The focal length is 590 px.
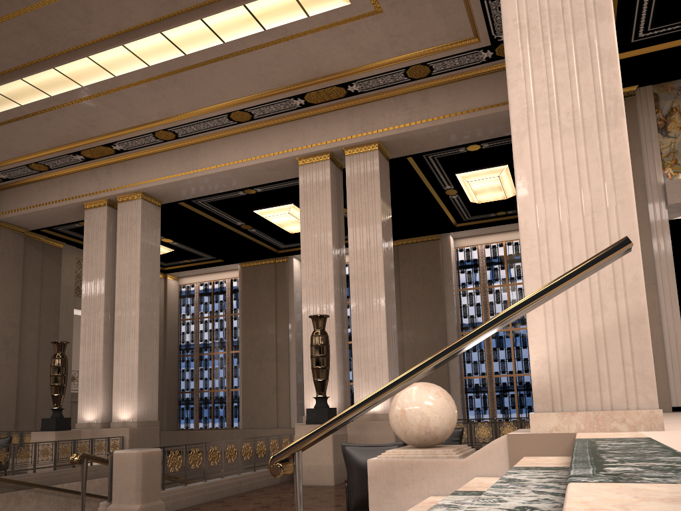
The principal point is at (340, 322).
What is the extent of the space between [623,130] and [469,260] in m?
14.4

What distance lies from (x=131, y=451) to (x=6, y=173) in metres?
11.4

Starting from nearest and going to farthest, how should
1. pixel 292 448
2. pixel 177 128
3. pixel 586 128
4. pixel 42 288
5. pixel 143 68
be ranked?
pixel 292 448 < pixel 586 128 < pixel 143 68 < pixel 177 128 < pixel 42 288

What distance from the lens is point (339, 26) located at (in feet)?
31.2

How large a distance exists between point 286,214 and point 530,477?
44.2 ft

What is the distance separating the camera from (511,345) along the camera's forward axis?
17166 millimetres

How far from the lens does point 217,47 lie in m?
9.93

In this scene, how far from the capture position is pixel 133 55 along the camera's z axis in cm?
1007

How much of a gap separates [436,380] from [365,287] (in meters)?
6.88

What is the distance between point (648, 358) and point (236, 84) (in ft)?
31.8

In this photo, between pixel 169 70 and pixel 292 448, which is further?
pixel 169 70

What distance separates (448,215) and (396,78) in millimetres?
6018

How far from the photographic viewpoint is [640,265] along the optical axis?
3.56m

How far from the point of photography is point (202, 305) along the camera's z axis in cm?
2148

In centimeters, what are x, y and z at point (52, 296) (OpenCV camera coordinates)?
(-825, -75, 1677)

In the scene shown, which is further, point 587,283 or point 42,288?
point 42,288

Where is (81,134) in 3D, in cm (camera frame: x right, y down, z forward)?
(-566, -410, 1279)

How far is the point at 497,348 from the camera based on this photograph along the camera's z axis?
1730cm

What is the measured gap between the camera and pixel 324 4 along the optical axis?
8981 mm

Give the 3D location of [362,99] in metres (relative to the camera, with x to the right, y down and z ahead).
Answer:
(0.42, -4.38, 11.51)

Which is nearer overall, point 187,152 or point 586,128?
point 586,128

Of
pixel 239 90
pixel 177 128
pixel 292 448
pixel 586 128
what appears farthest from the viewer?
pixel 177 128

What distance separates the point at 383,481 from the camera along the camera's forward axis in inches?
156
